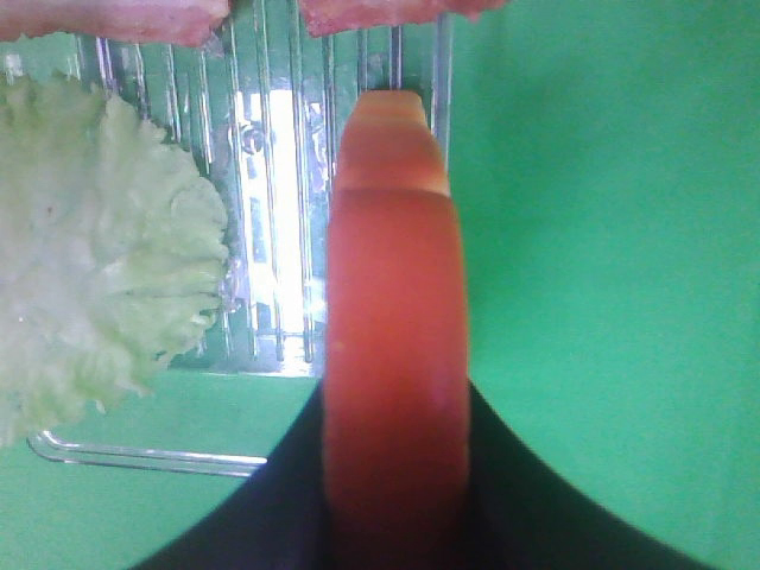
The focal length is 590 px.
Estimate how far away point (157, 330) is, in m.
0.218
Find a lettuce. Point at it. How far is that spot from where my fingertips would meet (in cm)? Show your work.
Where the fingertips would meet: pixel (381, 418), depth ≈ 12.0 cm
Lettuce: pixel (95, 238), depth ≈ 20.0 cm
Forward = object depth - fingertip depth = 20.0 - 12.0 = 8.0 cm
Right of the fingertips ≈ -9.5 cm
Down from the fingertips ≈ -4.0 cm
Total distance = sqrt(forward^2 + right^2 + down^2) = sqrt(8.0^2 + (-9.5)^2 + (-4.0)^2) = 13.0 cm
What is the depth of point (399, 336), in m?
0.074
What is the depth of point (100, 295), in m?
0.205
